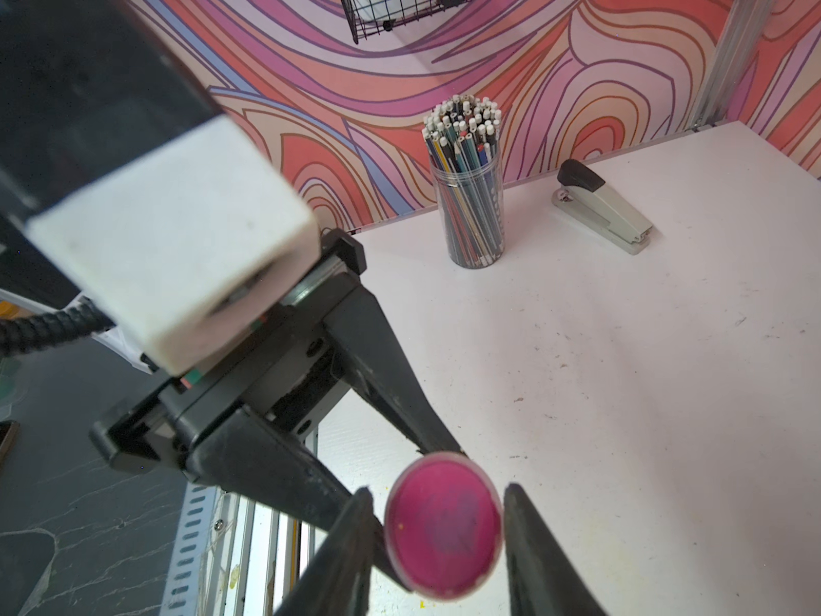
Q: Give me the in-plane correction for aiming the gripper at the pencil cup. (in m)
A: right: 0.030 and up: 0.019
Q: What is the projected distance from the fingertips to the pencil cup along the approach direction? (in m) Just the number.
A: 0.352
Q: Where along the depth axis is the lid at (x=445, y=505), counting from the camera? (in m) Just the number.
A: 0.092
